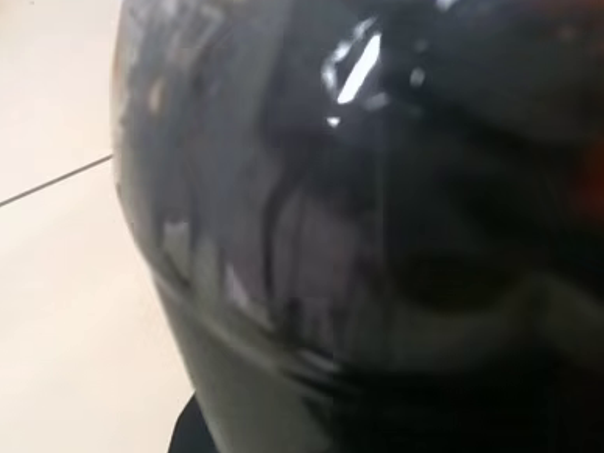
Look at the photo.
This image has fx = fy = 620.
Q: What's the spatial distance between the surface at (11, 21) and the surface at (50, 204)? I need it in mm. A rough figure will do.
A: 225 mm
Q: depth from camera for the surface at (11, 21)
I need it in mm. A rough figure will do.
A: 406 mm
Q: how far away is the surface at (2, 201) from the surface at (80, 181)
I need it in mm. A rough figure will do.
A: 34 mm
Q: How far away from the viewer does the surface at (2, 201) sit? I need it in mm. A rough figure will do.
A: 253 mm
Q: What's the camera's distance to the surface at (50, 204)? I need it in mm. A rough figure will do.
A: 243 mm
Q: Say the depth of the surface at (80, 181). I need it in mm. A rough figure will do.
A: 248 mm
